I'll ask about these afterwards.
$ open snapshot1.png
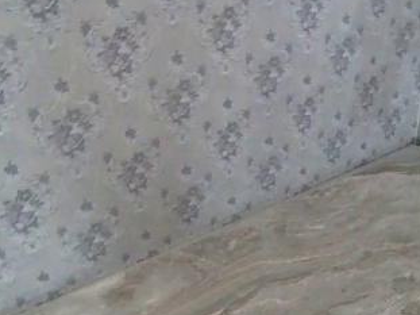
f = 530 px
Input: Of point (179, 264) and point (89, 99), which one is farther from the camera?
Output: point (179, 264)
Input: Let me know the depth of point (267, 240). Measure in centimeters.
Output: 61.1
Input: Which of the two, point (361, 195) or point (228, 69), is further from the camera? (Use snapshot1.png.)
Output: point (361, 195)
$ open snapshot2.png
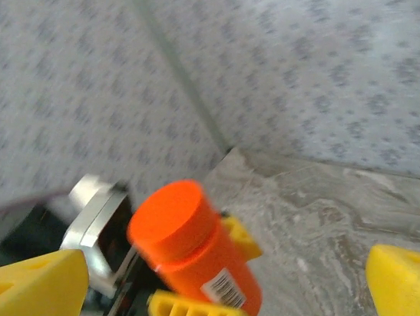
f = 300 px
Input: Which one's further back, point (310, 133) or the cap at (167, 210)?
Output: point (310, 133)
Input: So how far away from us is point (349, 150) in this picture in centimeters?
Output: 65.9
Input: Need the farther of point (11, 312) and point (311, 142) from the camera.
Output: point (311, 142)
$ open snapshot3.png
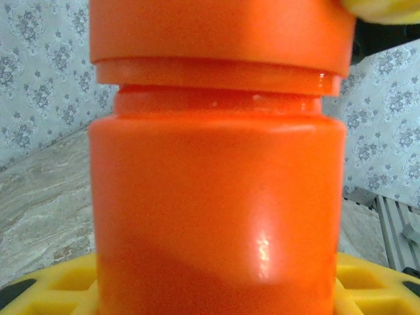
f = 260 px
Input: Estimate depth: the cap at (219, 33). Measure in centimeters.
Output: 4.1
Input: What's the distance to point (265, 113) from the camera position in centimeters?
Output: 4.7
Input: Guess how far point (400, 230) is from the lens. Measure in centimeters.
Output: 55.4
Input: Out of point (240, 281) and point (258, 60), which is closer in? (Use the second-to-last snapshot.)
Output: point (240, 281)
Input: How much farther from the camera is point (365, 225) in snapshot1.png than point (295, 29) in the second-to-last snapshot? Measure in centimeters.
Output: 8.3
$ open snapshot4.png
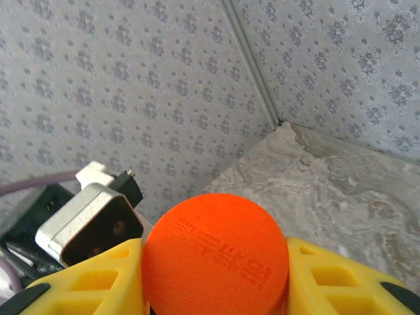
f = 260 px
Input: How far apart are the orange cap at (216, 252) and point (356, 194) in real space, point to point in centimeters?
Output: 58.2
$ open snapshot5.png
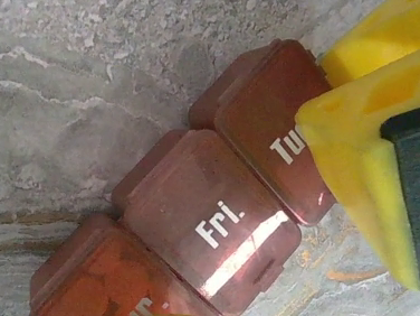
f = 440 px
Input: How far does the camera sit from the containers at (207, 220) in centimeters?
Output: 9.7
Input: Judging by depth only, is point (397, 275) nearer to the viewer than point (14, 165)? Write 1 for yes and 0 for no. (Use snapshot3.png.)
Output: 1
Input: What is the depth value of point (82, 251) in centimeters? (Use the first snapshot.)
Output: 57.0
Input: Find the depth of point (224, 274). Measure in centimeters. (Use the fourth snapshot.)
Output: 7.8
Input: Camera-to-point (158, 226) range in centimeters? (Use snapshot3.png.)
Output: 4.6
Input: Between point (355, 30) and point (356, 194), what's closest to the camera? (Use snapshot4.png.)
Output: point (355, 30)
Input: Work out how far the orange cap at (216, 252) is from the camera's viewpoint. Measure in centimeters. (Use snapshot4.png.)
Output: 8.3
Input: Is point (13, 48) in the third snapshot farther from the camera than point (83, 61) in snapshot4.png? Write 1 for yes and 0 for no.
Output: 0
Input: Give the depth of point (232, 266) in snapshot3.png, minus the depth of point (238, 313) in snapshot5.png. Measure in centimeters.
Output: -5.5
